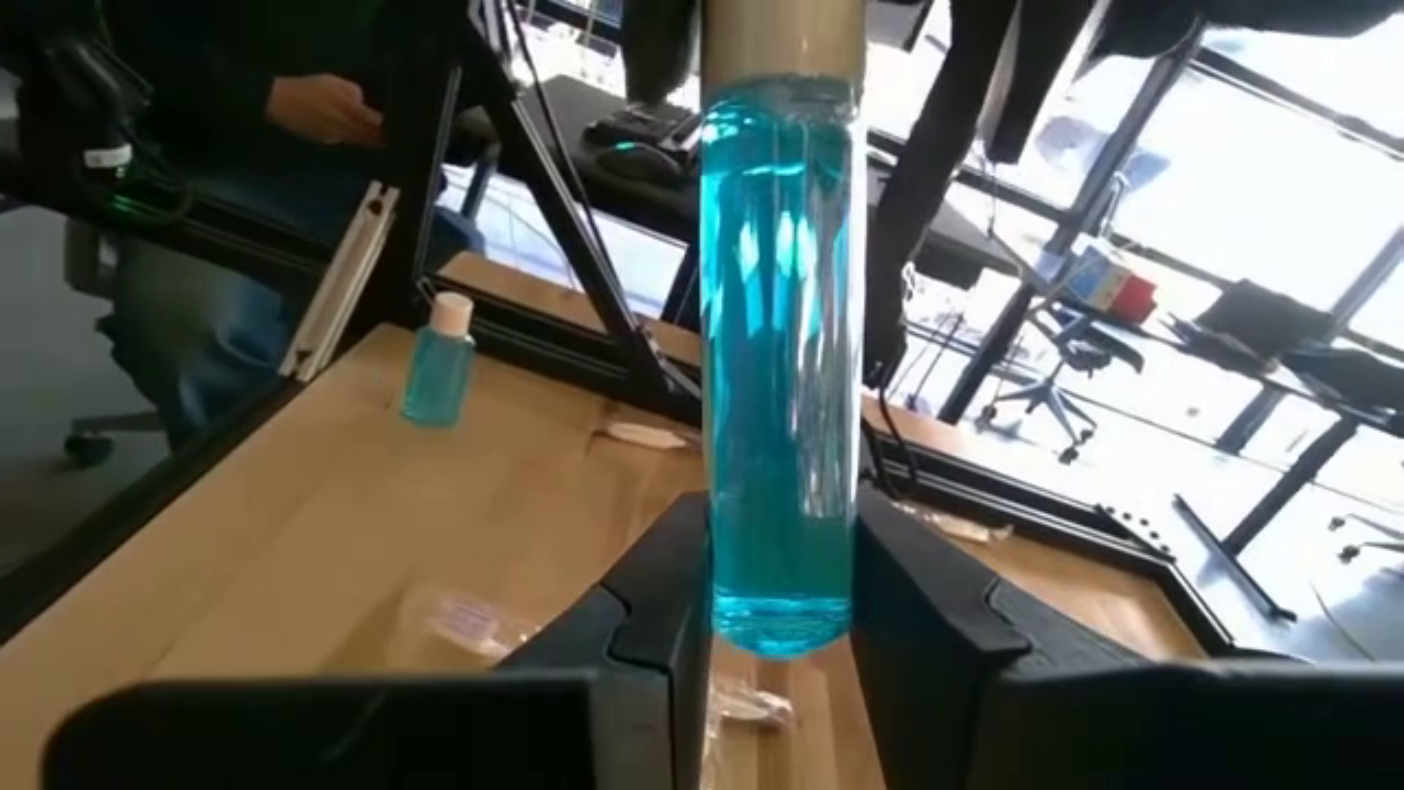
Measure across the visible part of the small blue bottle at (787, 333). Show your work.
Real size ≈ 2.0 cm
Edges: (703, 333), (861, 333)
Apparent size = 861 − 703 = 158 px
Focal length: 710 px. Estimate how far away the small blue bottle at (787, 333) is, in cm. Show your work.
Distance from the camera = focal length × real size / apparent size = 710 × 2.0 / 158 = 9.0 cm
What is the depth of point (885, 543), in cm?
8.4
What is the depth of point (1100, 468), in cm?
315.1
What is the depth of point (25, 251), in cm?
175.7
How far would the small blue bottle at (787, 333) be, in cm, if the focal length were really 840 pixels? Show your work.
Distance from the camera = focal length × real size / apparent size = 840 × 2.0 / 158 = 10.6 cm
